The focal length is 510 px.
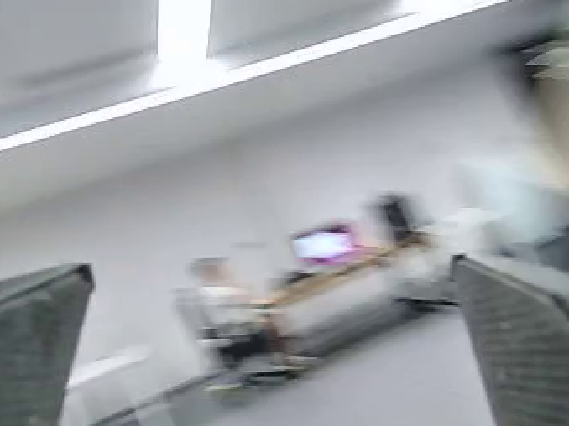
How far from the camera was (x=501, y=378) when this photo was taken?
3.31 inches

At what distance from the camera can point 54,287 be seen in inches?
3.15

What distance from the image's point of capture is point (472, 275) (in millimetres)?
92

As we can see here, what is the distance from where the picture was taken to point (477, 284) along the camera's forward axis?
90 millimetres

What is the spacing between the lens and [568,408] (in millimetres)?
67

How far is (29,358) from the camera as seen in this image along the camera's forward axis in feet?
0.232

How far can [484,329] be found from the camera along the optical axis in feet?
0.291

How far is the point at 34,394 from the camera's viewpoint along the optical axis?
0.072 m
